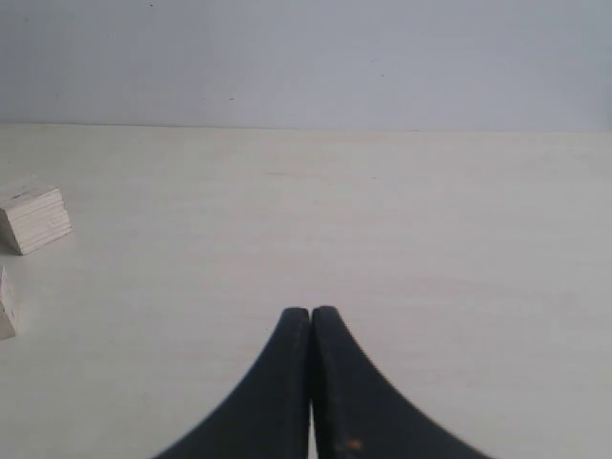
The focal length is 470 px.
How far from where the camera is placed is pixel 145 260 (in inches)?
16.80

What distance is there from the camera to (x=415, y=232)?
46.6cm

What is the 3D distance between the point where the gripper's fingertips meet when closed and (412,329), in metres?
0.259

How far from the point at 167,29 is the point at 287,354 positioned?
0.608 meters

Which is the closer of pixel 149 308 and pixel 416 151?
pixel 149 308

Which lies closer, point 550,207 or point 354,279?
point 354,279

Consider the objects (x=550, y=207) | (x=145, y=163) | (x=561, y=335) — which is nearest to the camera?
(x=561, y=335)

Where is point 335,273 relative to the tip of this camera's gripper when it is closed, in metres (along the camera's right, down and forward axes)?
(0.025, 0.021, 0.294)

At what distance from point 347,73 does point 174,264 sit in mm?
358

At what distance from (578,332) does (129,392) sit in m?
0.326

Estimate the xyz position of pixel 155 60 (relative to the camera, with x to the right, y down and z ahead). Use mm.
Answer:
(-200, -201, 635)

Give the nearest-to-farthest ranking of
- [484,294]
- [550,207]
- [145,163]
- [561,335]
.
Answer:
[561,335]
[484,294]
[550,207]
[145,163]

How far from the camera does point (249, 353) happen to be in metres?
0.339

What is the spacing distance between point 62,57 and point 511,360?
0.641m

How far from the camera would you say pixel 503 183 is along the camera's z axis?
551 millimetres

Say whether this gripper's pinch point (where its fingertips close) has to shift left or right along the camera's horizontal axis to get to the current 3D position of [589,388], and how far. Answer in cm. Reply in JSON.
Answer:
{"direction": "right", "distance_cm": 18.9}

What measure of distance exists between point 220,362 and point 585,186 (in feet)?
1.497

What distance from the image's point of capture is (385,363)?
0.333m

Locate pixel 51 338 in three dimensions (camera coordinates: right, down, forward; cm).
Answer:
(-18.6, 9.4, 34.9)

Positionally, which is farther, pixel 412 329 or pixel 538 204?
pixel 538 204

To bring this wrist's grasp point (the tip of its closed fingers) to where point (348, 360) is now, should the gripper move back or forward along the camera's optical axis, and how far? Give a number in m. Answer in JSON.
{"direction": "back", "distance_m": 0.032}

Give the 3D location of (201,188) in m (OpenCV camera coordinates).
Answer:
(-0.117, -0.025, 0.535)

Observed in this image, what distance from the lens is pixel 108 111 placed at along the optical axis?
68.2 cm

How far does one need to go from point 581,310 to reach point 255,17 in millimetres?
481

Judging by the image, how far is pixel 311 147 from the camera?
629 millimetres

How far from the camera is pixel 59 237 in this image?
0.456 metres

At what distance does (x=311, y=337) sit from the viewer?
0.098 metres
